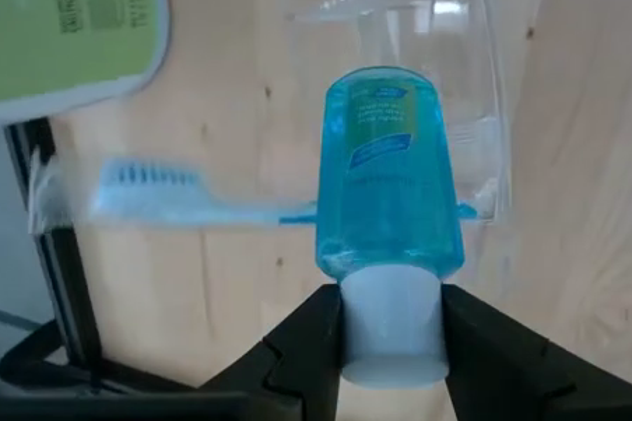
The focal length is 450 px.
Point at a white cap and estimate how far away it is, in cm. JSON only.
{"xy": [393, 350], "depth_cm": 8.7}
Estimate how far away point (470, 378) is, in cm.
8.5
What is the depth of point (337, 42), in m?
0.230
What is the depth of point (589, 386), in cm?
6.1
